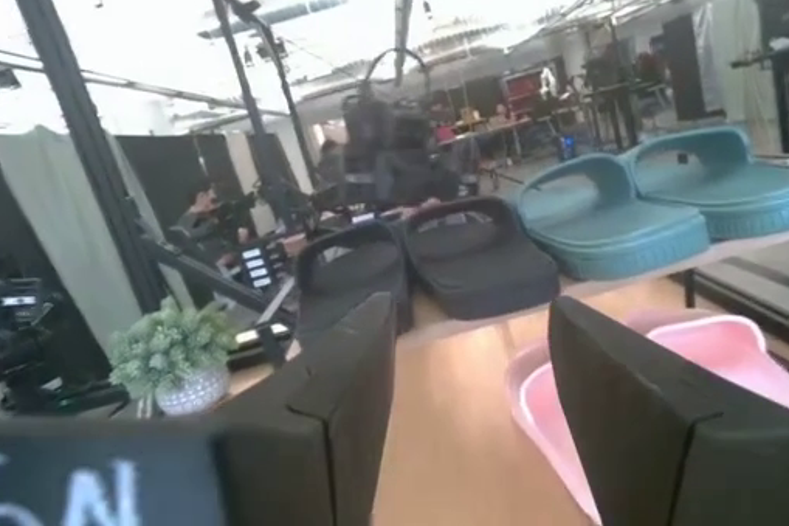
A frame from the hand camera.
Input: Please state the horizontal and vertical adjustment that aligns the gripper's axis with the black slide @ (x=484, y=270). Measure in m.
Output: Shift 0.028 meters right and 0.082 meters down.
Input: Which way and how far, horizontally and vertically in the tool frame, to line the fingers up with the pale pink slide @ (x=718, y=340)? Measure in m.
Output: Move 0.236 meters right and 0.168 meters down.
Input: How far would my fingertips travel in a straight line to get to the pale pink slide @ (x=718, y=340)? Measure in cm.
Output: Close to 40.0 centimeters.
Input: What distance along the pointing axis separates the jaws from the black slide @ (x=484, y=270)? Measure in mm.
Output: 224 millimeters from the fingertips.
